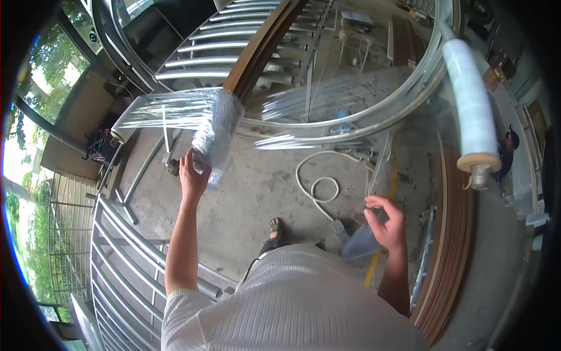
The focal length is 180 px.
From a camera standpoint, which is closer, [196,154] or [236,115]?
[196,154]

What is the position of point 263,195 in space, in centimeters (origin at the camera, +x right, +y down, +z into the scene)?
(-15.4, 20.1, 152.9)

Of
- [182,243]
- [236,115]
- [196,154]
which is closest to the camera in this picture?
[182,243]

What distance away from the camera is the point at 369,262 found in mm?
1281

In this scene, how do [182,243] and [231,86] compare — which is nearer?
[182,243]

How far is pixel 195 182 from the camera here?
449 millimetres

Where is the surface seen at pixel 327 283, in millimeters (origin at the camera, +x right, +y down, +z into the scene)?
(78, 191, 261)

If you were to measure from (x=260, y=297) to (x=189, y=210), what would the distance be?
11.49 inches

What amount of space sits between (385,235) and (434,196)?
1610mm

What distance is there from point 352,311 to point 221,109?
59.2 centimetres

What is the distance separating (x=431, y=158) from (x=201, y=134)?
2022mm

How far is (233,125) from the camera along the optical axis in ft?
1.871

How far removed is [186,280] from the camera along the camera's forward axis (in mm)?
307

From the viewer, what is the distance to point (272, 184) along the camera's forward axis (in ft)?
5.089

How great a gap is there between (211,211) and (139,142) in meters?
1.547

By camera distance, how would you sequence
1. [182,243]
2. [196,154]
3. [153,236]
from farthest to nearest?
1. [153,236]
2. [196,154]
3. [182,243]

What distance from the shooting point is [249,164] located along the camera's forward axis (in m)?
1.610

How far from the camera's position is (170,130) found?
148.4 centimetres

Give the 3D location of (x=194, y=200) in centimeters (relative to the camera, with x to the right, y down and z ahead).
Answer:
(-22.8, 7.4, 43.1)

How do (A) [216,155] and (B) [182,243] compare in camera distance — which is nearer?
(B) [182,243]

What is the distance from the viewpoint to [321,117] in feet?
5.540

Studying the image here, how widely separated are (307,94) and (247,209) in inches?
40.60

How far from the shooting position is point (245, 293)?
8.91 inches
